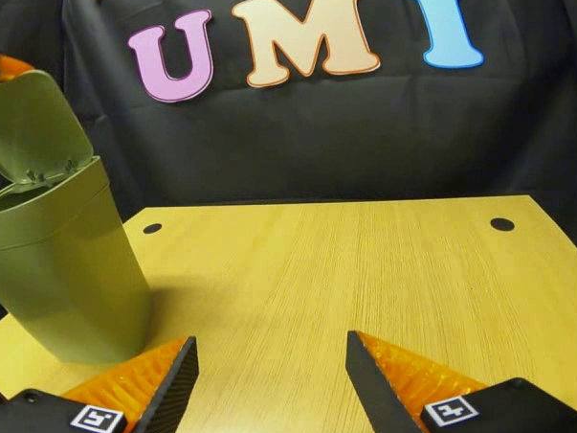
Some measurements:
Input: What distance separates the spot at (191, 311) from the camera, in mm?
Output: about 447 mm
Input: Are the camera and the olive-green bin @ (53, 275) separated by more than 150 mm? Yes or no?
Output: yes
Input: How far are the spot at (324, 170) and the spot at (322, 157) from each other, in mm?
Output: about 41 mm
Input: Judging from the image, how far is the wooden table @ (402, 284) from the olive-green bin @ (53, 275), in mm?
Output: about 464 mm
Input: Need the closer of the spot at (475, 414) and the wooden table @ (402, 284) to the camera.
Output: the spot at (475, 414)
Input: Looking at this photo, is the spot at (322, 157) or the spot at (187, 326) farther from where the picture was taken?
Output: the spot at (322, 157)
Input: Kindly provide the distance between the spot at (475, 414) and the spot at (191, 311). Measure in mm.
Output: about 447 mm
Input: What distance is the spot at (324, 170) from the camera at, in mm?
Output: about 814 mm
